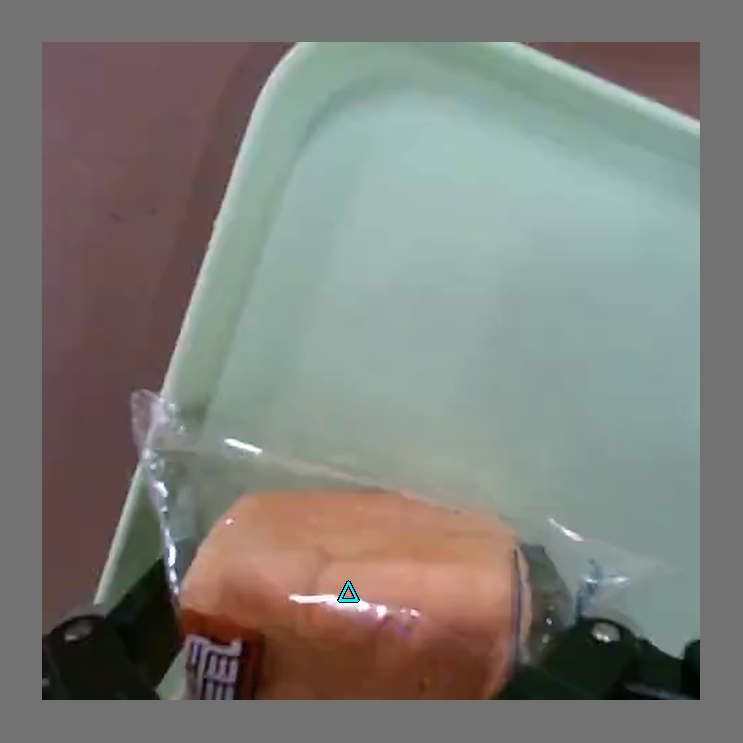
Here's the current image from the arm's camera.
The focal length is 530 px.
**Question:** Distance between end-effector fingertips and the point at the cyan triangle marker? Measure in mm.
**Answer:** 52

